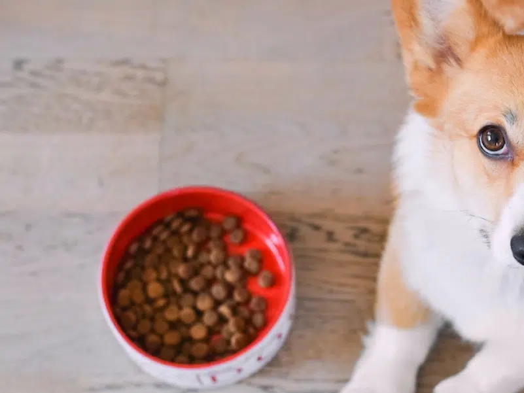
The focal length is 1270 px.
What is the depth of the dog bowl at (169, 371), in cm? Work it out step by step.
Endpoints: (197, 185), (197, 388)
True size ≈ 16.8 cm
Size in the image = 388 - 185 = 203 px
Depth = focal length · true size / size in the image = 1270 · 16.8 / 203 = 105.1 cm
